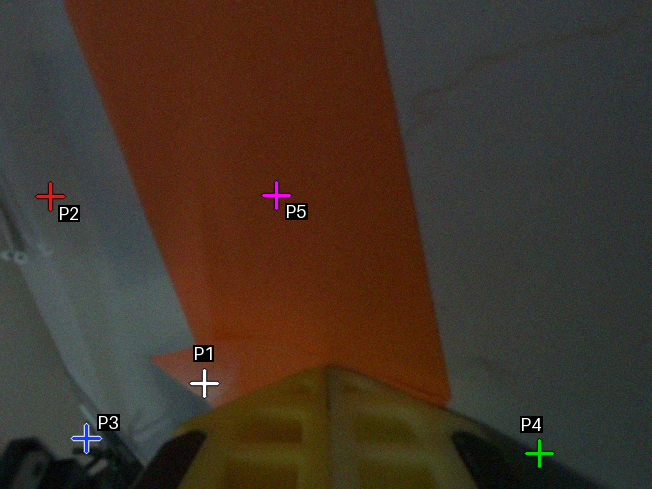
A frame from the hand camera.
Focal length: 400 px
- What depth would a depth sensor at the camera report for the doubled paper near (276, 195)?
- 3.3 in
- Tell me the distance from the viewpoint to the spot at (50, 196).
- 9.7 in
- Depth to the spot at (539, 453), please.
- 2.4 in
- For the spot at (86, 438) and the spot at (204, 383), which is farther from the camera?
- the spot at (86, 438)
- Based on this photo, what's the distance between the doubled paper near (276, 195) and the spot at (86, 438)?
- 32.2 in
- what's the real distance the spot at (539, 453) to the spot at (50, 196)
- 11.1 in
